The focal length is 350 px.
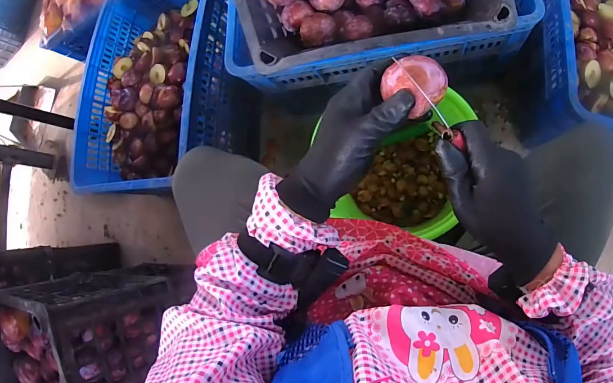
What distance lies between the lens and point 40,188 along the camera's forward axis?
3.794 ft

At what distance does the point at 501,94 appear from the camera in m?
0.668

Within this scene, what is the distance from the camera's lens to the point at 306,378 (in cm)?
24.0

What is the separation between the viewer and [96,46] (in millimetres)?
702

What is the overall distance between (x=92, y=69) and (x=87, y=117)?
12.1 cm

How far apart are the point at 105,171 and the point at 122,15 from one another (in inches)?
16.52

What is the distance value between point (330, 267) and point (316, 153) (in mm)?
118

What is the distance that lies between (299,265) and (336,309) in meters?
0.090

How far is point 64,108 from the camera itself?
1.145 metres

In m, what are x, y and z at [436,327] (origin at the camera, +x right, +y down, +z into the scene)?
(0.111, 0.118, 0.268)

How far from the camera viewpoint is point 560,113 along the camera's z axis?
17.21 inches

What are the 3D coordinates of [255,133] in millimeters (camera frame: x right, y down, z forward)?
(-125, -139, 823)

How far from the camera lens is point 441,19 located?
48.5 centimetres

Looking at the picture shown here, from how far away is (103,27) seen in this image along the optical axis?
0.707m

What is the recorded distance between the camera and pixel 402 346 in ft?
0.865

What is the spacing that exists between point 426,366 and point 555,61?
0.538 meters

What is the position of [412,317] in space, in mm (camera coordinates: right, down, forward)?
(90, 108, 273)
